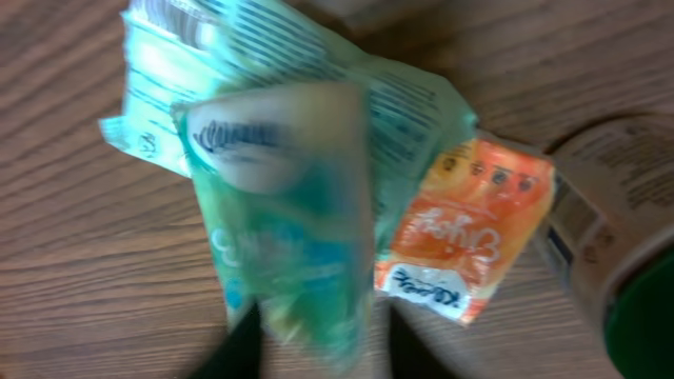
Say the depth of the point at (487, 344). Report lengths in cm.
Approx. 18.7 cm.
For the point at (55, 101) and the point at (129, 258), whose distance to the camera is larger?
The point at (129, 258).
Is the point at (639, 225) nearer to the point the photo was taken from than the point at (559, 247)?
Yep.
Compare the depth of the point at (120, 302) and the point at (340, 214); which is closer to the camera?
The point at (340, 214).
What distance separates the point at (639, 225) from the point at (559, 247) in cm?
Approx. 2.8 cm.
